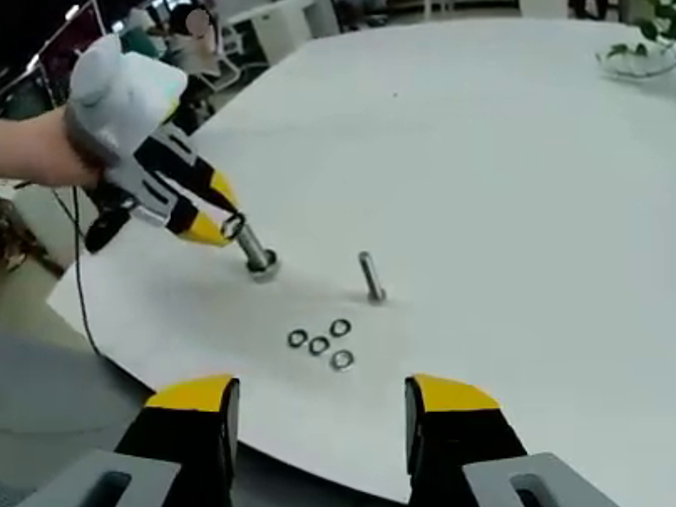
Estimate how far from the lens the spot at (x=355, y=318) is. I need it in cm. 31.1
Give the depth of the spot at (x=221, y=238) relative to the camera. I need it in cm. 30.5
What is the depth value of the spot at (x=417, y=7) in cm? 420.6
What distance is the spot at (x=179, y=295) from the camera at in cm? 39.6
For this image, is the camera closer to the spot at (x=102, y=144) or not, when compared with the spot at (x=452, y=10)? Yes.
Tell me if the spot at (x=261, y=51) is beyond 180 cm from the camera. Yes.
